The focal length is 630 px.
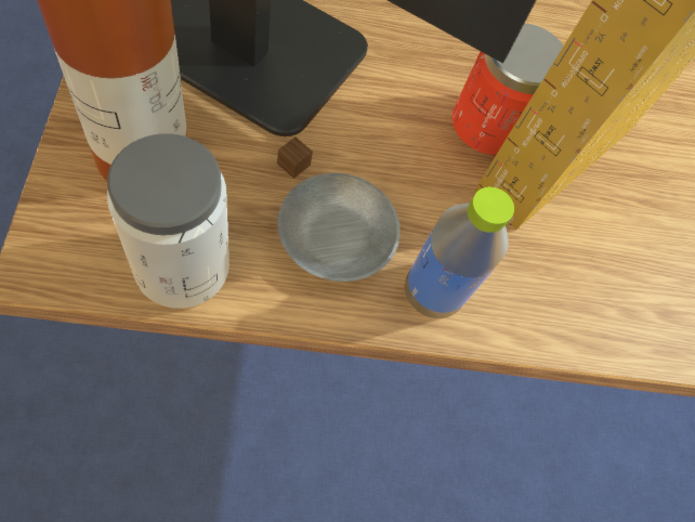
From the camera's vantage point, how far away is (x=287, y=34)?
0.681m

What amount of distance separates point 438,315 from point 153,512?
3.275 ft

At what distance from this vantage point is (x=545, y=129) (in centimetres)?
52.2

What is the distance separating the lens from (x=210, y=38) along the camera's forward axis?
0.663 metres

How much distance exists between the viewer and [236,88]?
639 millimetres

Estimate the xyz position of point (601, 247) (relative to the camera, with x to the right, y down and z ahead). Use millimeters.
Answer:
(250, -13, 633)

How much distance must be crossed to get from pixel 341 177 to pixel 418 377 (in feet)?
3.288

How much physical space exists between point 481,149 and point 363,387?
3.061 ft

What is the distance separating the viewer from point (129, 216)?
1.352 ft

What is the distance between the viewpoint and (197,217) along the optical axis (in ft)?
1.379

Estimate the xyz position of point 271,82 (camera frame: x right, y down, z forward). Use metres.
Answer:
(-0.079, -0.183, 0.649)

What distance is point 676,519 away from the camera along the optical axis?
1463 millimetres

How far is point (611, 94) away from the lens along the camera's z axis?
0.458 metres

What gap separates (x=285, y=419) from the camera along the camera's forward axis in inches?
56.09

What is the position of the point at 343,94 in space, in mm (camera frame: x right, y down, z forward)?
(-4, -176, 669)
